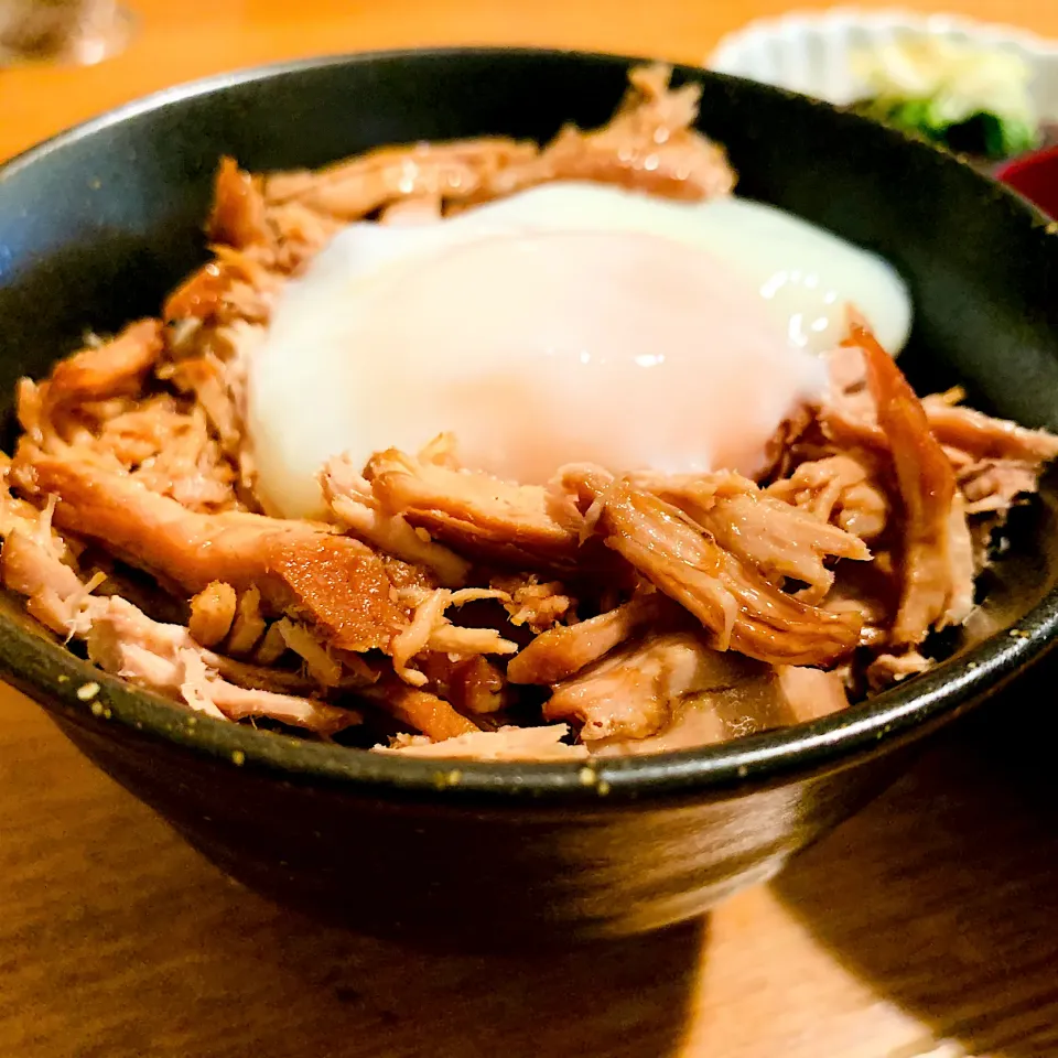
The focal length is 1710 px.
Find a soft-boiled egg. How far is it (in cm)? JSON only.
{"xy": [557, 337], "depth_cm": 18.7}
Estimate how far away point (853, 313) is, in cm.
20.2
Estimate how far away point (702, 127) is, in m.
0.228
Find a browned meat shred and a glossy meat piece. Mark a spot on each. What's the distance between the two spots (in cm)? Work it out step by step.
Browned meat shred: at (714, 579), depth ≈ 15.8 cm
Glossy meat piece: at (223, 550), depth ≈ 16.7 cm
Difference across the image ≈ 4.7 cm
Depth difference = 16.7 - 15.8 = 0.9 cm
Straight-line distance = √(difference across the image² + depth difference²) = √(4.7² + 0.9²) = 4.8 cm
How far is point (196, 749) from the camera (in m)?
0.134
